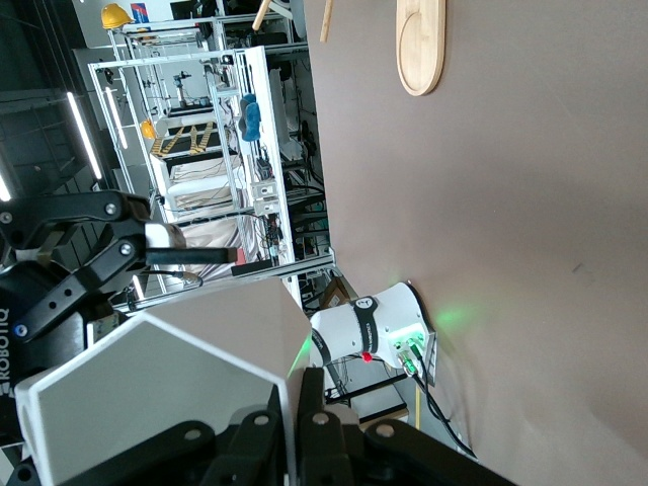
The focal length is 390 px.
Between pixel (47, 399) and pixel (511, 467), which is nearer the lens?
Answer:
pixel (47, 399)
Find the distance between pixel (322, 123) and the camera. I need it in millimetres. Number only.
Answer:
1301
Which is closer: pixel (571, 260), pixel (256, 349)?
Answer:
pixel (256, 349)
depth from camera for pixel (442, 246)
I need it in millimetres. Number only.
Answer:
731
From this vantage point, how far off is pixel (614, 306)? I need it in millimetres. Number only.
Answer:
414
